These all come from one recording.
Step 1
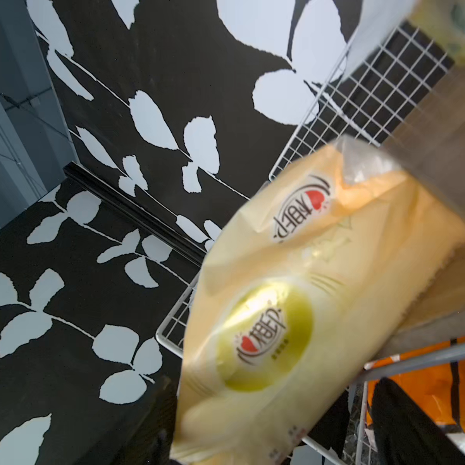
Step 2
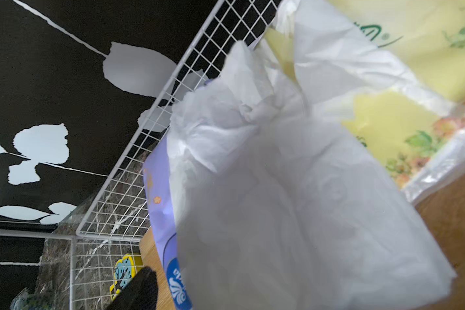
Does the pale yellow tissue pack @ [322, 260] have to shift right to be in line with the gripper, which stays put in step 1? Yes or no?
no
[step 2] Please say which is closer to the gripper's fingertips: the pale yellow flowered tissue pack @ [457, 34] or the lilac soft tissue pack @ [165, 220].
the lilac soft tissue pack
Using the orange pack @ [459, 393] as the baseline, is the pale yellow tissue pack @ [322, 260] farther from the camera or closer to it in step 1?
closer
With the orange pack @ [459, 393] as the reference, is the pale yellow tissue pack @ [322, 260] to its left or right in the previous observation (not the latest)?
left
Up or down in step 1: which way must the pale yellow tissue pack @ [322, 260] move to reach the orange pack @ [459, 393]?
down
